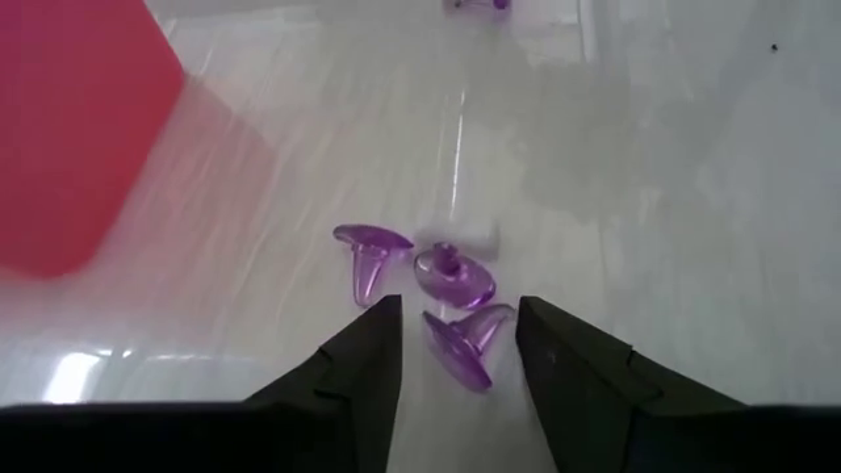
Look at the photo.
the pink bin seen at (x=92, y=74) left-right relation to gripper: Left
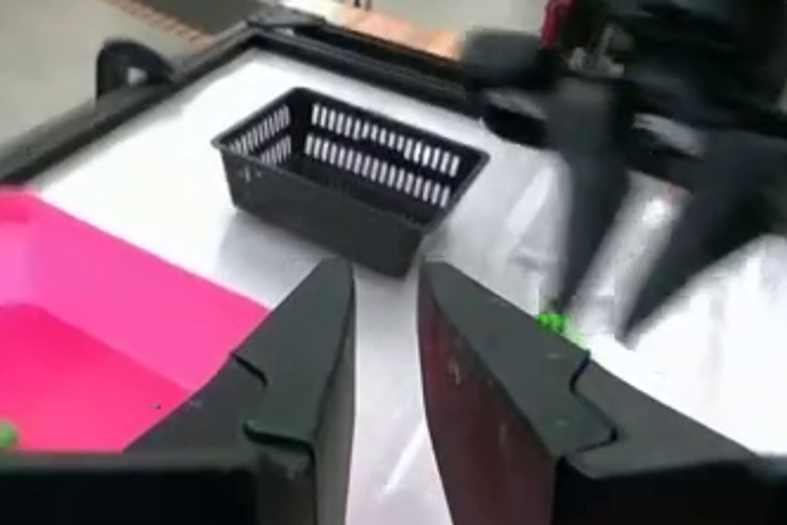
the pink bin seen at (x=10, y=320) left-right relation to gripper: Left
